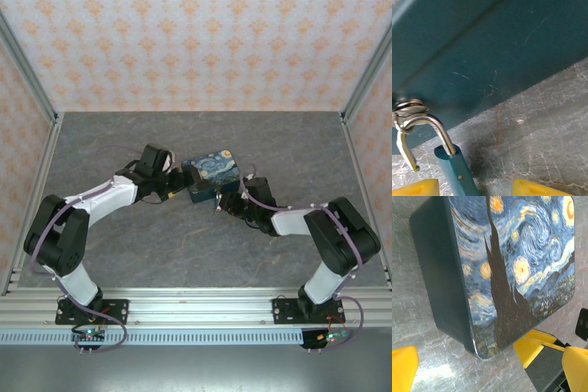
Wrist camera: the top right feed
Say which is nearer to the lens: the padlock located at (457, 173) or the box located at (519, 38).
box

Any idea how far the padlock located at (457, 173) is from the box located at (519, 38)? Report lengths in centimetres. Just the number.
6.6

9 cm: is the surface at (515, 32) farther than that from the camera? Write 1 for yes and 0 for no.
0

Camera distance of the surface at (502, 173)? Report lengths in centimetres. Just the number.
11.0

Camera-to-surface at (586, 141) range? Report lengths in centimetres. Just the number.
8.9

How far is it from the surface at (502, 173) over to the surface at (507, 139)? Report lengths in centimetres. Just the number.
1.7

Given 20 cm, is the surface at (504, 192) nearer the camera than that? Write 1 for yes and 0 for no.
1

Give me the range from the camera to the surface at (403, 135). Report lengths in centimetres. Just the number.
9.1

